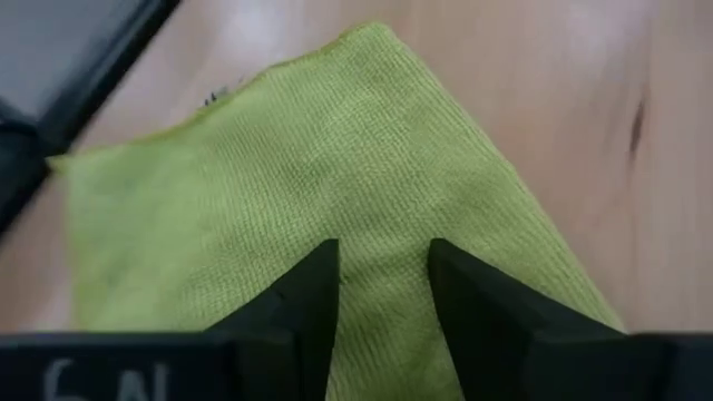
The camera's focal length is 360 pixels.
(1) Q: how far are the fingertips from the cloth at (x=312, y=156)?
Solution: 5.9 cm.
